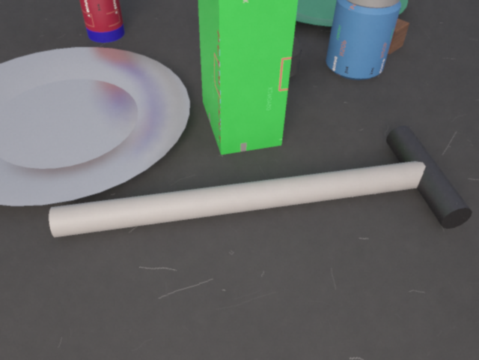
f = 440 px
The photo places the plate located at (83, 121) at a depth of 0.470 m.
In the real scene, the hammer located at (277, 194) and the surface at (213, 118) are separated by 0.119 m, point to point.
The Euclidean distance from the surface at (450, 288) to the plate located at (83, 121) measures 0.381 m.
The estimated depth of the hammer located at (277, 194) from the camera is 0.377 m.
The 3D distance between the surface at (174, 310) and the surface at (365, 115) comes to 0.304 m.
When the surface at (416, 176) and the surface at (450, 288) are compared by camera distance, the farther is the surface at (416, 176).
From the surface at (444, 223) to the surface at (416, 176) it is 0.048 m.
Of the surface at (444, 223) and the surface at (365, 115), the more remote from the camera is the surface at (365, 115).
